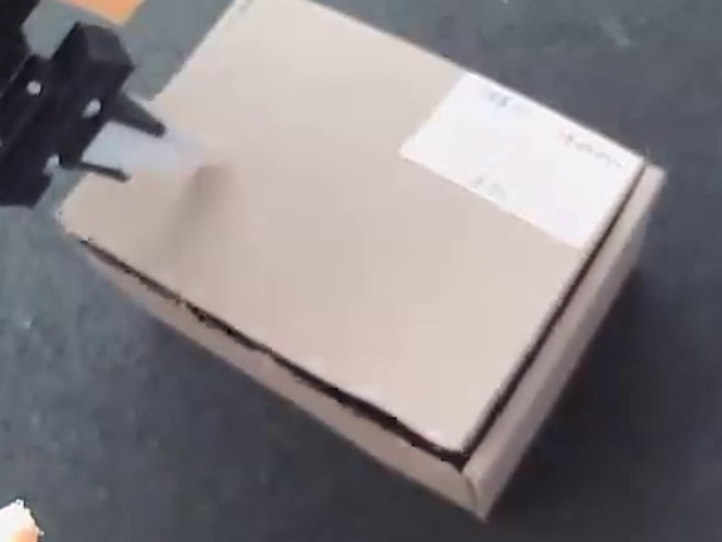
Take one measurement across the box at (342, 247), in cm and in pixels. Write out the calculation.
Physical size ≈ 13.9 cm
Edge pixels: (263, 382), (451, 64)
Size in pixels = √((451 − 263)² + (382 − 64)²) = 369 px
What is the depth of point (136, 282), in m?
0.36
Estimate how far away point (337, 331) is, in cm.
31.4
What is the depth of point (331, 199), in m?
0.33
